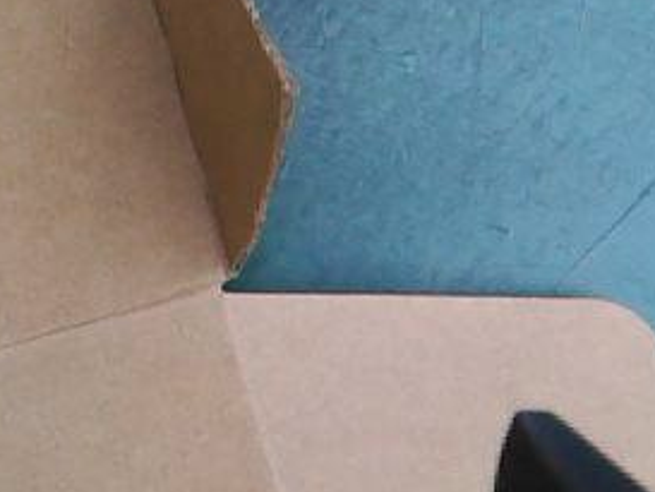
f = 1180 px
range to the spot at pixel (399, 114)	309 mm
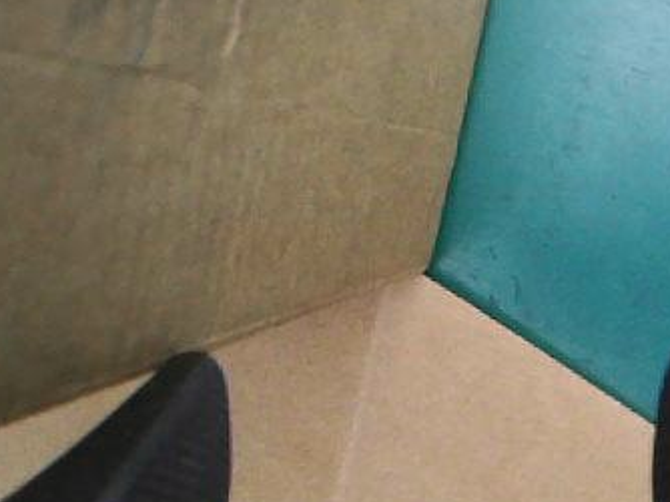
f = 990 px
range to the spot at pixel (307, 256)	164 mm
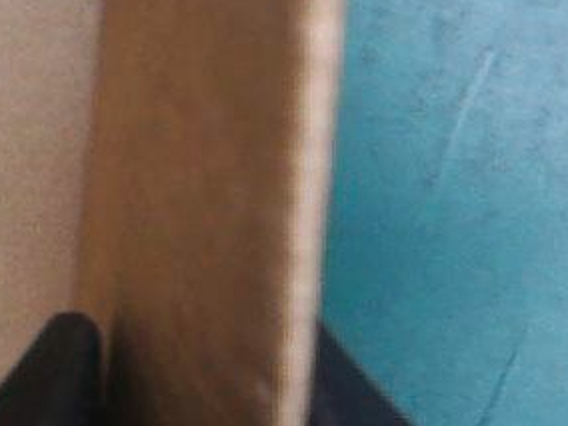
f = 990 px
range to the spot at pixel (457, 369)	182 mm
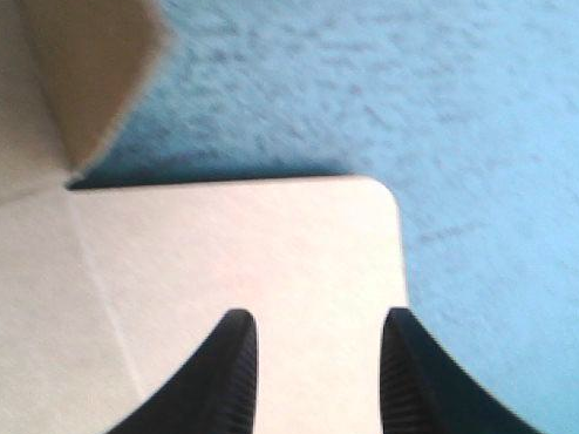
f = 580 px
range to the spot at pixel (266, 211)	198 mm
